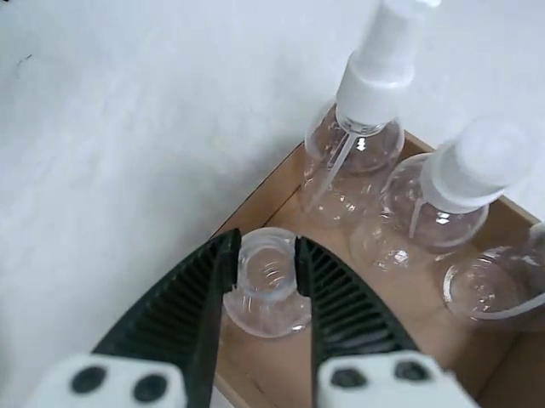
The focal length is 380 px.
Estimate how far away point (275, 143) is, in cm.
26.6
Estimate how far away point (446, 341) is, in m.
0.212
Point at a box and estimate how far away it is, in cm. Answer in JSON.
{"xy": [261, 373], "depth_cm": 21.0}
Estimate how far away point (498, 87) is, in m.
0.278
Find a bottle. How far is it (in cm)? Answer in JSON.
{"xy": [438, 195], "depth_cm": 12.3}
